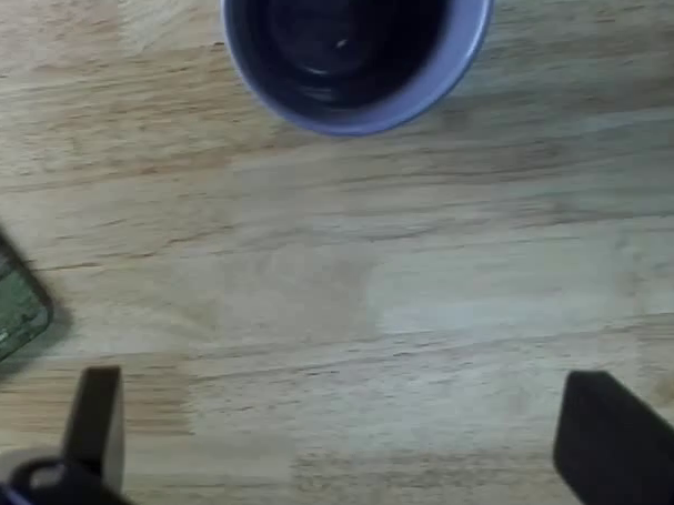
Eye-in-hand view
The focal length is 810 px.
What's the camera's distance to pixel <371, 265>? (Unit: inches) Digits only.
16.6
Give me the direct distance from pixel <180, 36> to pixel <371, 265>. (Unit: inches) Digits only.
5.8
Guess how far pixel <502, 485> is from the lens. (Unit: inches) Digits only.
18.1
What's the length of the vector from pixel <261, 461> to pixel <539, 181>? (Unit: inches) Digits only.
8.1
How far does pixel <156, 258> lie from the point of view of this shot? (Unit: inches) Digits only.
16.2
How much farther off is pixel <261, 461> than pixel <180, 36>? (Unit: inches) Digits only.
2.5
